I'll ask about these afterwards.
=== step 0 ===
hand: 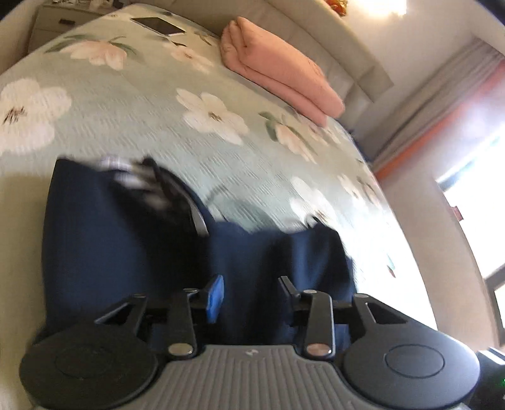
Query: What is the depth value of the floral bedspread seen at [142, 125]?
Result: 12.5 in
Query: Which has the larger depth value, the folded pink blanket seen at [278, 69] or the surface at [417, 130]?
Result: the surface at [417, 130]
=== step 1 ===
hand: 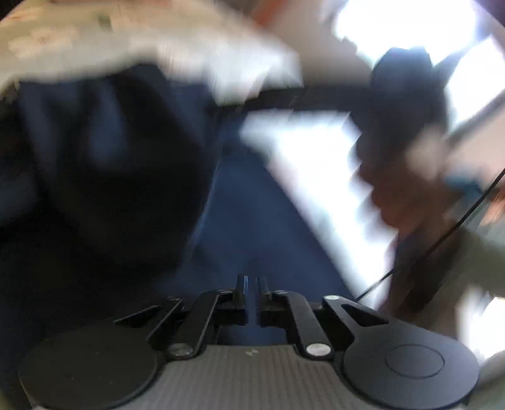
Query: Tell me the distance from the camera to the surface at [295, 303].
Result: 3.4 in
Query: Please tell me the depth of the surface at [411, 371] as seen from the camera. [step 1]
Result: 1.7 in
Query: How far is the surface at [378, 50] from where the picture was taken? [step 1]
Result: 49.8 in
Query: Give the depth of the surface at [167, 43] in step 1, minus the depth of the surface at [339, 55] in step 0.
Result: -30.2 in
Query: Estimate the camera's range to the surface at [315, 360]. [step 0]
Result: 2.2 in
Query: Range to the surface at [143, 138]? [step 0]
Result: 12.1 in
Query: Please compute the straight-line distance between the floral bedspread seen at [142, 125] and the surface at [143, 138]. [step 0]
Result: 1.2 in
